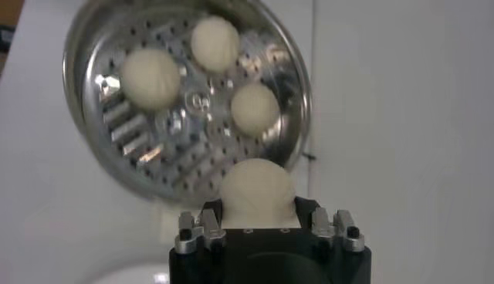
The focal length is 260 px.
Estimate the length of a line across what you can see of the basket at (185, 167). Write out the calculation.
Real size: about 28.4 cm
Edge pixels: (67, 103), (311, 103)
Size in pixels = 311 - 67 = 244 px
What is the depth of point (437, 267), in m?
0.345
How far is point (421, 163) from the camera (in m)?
0.389
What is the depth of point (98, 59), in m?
0.311
